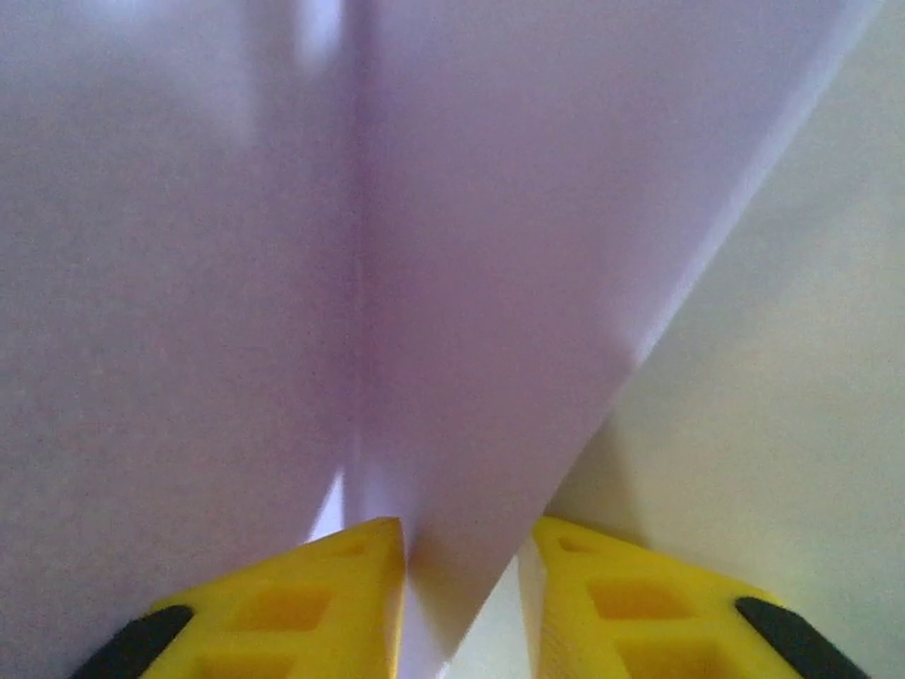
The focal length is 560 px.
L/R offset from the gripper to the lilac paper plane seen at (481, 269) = 0.002 m right
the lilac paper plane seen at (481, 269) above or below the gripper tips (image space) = above
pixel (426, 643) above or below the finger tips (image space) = below
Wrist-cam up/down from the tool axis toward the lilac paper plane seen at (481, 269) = up
